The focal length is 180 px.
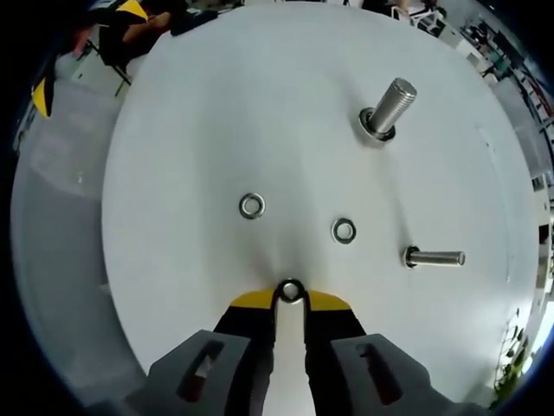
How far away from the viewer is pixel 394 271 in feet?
0.404

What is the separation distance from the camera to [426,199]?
0.436ft

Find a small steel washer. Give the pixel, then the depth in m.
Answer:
(292, 290), 0.121 m

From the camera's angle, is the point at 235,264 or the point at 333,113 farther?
the point at 333,113

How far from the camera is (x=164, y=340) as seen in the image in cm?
11.2

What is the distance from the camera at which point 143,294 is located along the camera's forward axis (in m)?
0.119

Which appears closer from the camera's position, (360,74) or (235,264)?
(235,264)

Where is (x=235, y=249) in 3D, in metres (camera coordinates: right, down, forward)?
(-0.034, 0.027, 0.127)

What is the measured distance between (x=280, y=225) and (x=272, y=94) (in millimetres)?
124

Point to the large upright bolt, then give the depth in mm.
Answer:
[385,112], 102 mm

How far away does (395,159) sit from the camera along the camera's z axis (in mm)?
139

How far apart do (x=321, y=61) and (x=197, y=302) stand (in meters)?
0.278

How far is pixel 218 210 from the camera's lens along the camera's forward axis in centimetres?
13.2

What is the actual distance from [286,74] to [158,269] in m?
0.226

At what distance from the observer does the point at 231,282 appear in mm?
123

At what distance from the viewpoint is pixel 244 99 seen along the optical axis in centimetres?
15.0

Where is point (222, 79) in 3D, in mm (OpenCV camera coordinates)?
(-67, -146, 156)

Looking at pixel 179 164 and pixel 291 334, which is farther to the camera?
pixel 179 164

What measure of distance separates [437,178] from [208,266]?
0.226 metres

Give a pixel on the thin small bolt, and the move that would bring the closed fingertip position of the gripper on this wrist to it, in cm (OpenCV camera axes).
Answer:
(433, 256), offset (9.7, -3.1, -3.4)
